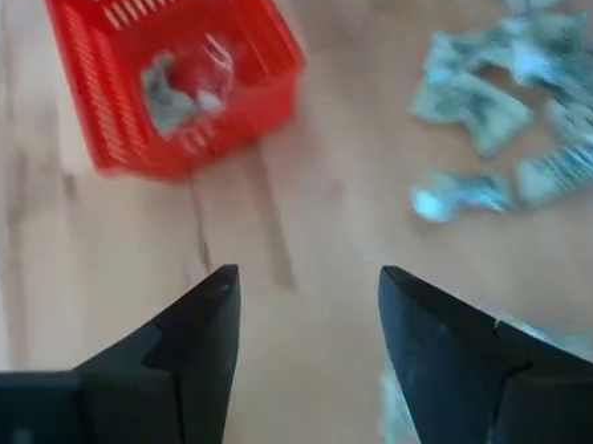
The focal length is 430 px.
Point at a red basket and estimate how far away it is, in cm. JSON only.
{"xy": [130, 12], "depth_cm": 29.0}
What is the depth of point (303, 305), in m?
0.221
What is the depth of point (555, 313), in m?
0.194
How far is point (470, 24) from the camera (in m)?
0.245
